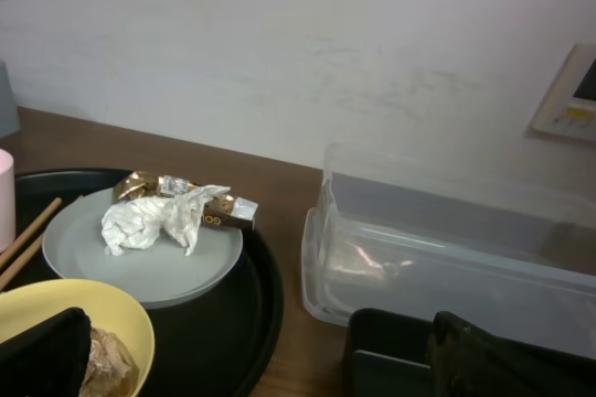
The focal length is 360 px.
Does the plate at pixel (166,277) need to be pushed right or left to be horizontally centred in the photo? -> right
Quick one: is the bowl at pixel (21,308) right or left of the gripper in the frame? -> left
